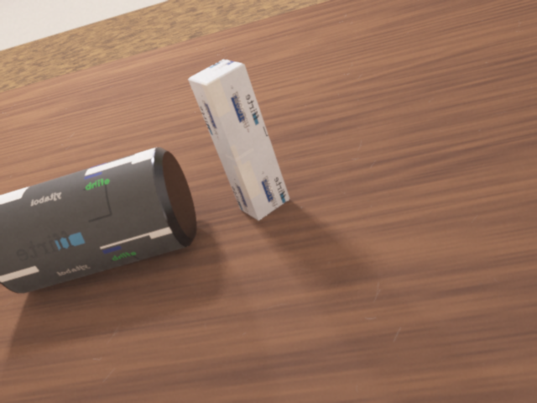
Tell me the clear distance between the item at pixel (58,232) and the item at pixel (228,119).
0.03 m
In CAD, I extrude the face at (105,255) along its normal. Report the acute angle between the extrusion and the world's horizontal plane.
14°
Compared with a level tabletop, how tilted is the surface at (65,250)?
83°
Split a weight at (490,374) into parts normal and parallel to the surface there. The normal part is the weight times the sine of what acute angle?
90°
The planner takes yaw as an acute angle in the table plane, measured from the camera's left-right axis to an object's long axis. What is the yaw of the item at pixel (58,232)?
4°
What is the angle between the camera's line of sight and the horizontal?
33°
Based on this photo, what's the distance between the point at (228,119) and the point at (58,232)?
0.12 m
